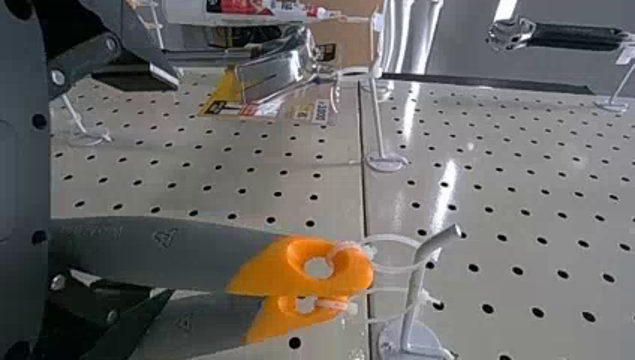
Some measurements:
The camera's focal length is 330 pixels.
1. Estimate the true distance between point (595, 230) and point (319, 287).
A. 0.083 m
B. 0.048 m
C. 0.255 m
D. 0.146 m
C.
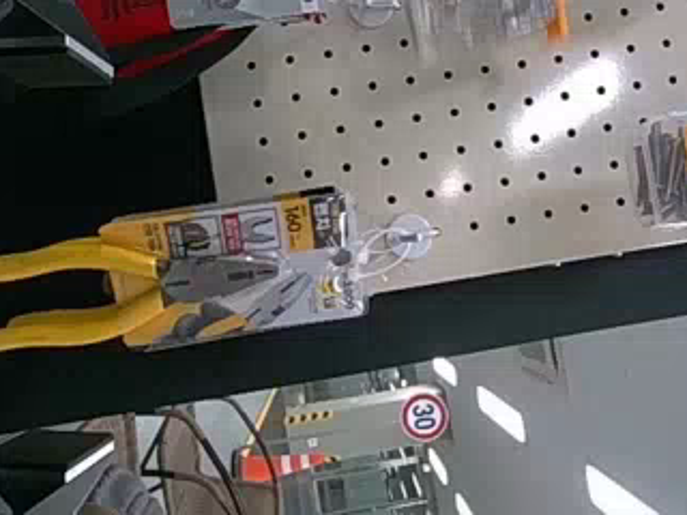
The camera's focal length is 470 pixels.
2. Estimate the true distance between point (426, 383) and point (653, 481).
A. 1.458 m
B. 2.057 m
B.
